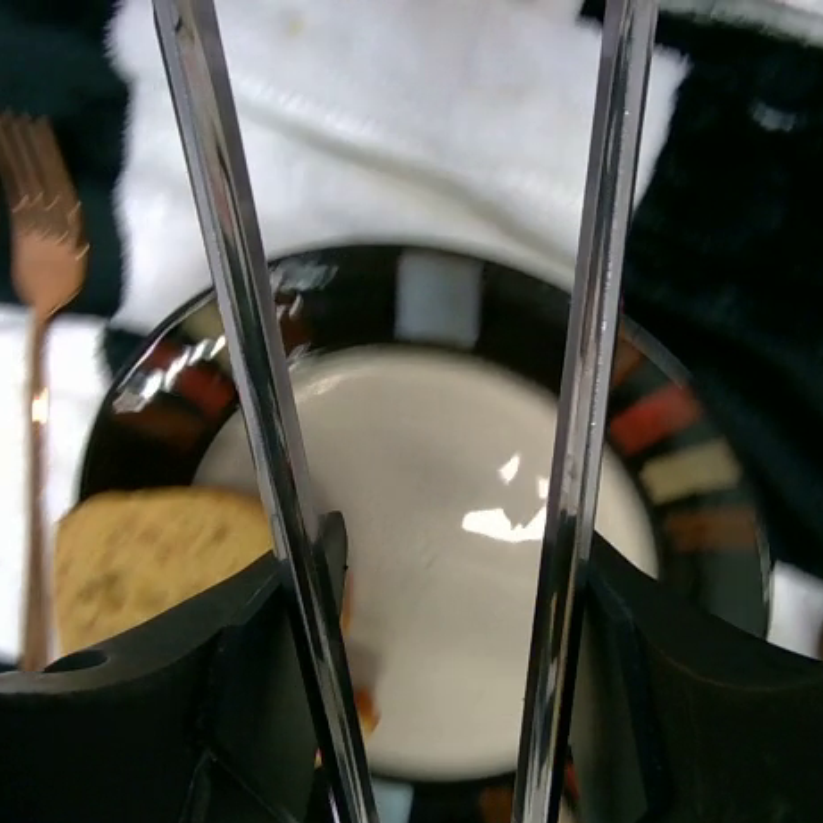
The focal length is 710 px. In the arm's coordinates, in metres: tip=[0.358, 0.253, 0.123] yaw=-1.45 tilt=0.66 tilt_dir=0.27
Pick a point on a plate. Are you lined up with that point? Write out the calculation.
Plate: at (425, 349)
Spot straight below the gripper: (482, 443)
Gap right in the image ~ -0.015 m
Gap up in the image ~ 0.030 m
Image right, in the arm's axes = (cos(yaw), sin(yaw)) = (cos(-1.45), sin(-1.45)) = (0.121, -0.993)
Image up, in the arm's axes = (-sin(yaw), cos(yaw)) = (0.993, 0.121)
Move = gap right * image right + gap up * image up = -0.015 * (0.121, -0.993) + 0.030 * (0.993, 0.121) = (0.028, 0.019) m
Goal = tip + move = (0.358, 0.253) + (0.028, 0.019) = (0.386, 0.272) m
Distance to move = sqrt(0.028**2 + 0.019**2) = 0.034 m
Lined up (within 0.02 m)? 0.034 >= 0.02, so no
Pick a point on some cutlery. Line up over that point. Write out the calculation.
Cutlery: at (49, 249)
Spot straight below the gripper: (482, 443)
Gap right in the image ~ -0.138 m
Gap up in the image ~ 0.062 m
Image right, in the arm's axes = (cos(yaw), sin(yaw)) = (cos(-1.45), sin(-1.45)) = (0.121, -0.993)
Image up, in the arm's axes = (-sin(yaw), cos(yaw)) = (0.993, 0.121)
Move = gap right * image right + gap up * image up = -0.138 * (0.121, -0.993) + 0.062 * (0.993, 0.121) = (0.045, 0.145) m
Goal = tip + move = (0.358, 0.253) + (0.045, 0.145) = (0.403, 0.398) m
Distance to move = sqrt(0.045**2 + 0.145**2) = 0.152 m
Lined up before the move (within 0.02 m)? 0.152 >= 0.02, so no
